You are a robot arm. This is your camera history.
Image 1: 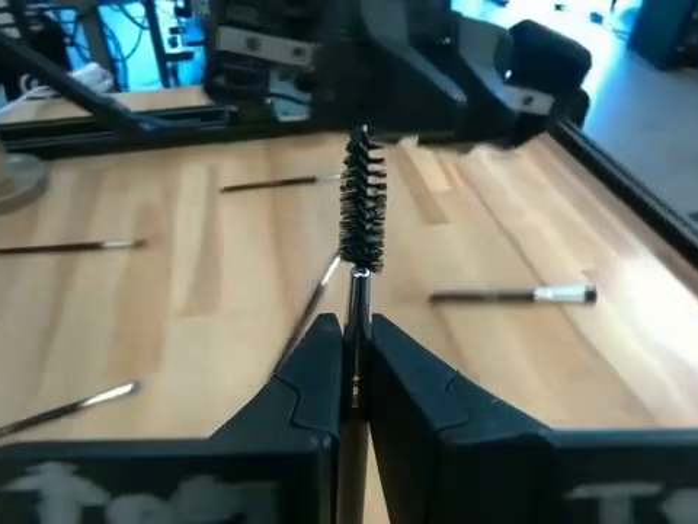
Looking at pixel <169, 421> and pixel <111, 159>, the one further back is pixel <111, 159>.
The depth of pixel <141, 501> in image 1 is 1.3 inches.
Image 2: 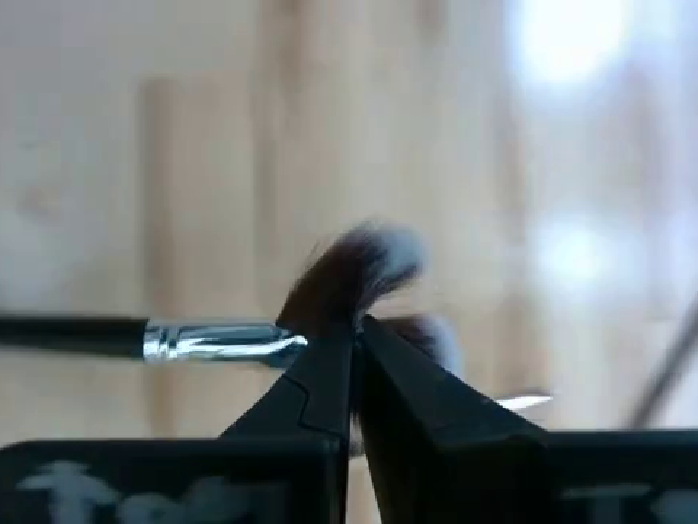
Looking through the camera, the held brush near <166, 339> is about 6.6 inches away.
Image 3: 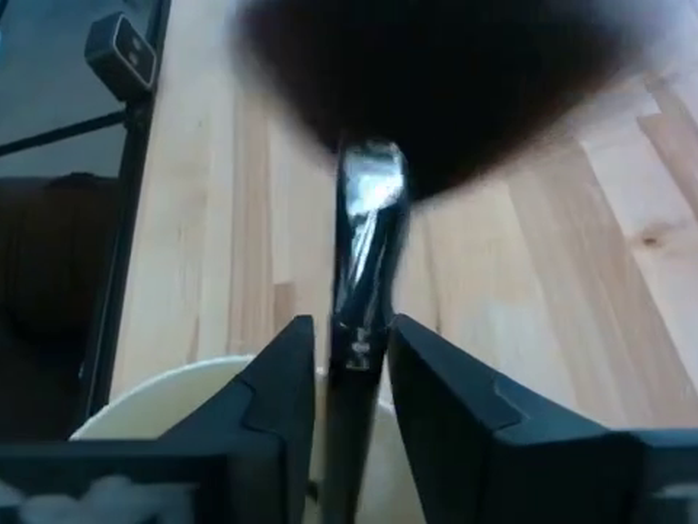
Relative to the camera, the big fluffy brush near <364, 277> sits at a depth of 3.8 inches.
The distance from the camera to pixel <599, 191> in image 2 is 10.6 inches.
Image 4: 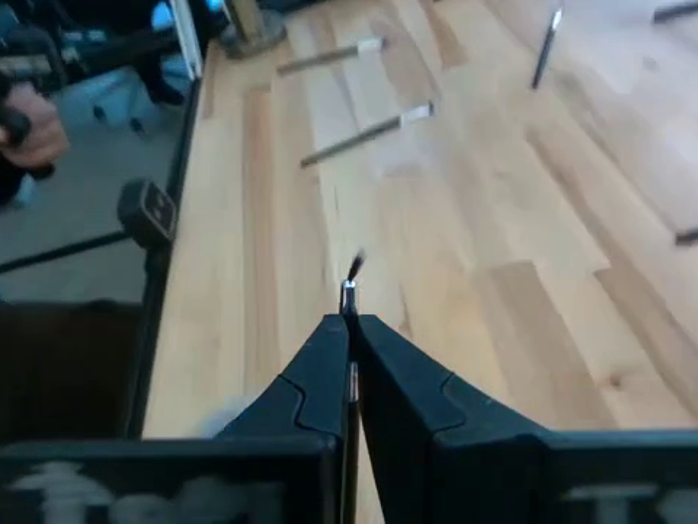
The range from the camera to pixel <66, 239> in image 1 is 17.2 inches.
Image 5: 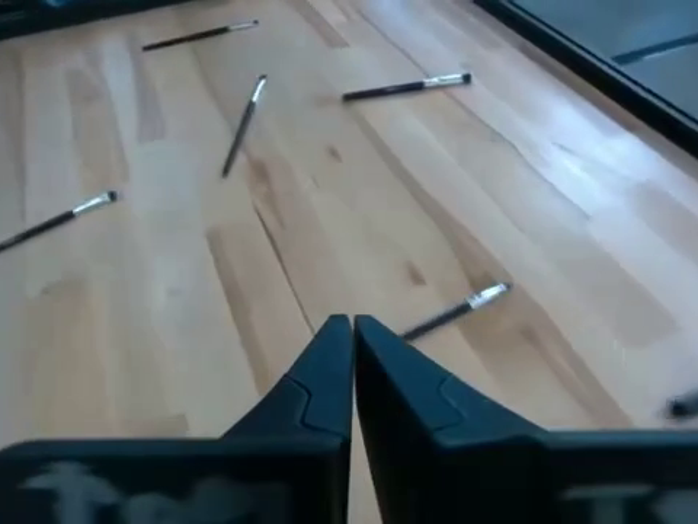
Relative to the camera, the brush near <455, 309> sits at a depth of 12.6 inches.
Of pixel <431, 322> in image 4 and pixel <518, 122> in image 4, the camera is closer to pixel <431, 322> in image 4.
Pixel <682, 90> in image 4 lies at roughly 15.7 inches from the camera.
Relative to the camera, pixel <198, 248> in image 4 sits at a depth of 16.1 inches.
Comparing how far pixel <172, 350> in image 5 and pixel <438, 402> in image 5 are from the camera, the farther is pixel <172, 350> in image 5.
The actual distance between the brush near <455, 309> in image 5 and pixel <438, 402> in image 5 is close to 10.2 inches.
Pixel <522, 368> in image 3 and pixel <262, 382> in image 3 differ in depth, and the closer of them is pixel <262, 382> in image 3.
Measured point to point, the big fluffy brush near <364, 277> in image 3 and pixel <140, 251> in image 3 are 9.6 inches apart.
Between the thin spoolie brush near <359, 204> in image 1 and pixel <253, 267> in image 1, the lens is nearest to the thin spoolie brush near <359, 204> in image 1.
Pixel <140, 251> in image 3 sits 11.7 inches from the camera.
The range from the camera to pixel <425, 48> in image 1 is 8.7 inches.
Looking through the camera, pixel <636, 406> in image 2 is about 10.8 inches away.
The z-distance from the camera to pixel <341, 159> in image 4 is 17.4 inches.
